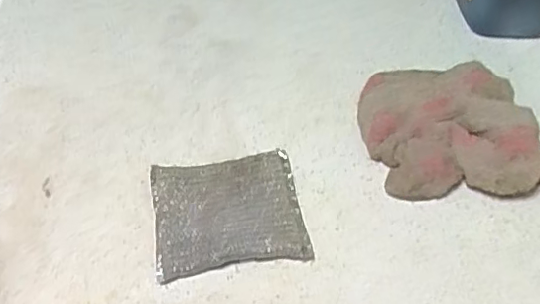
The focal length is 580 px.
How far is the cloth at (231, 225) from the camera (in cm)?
43.5
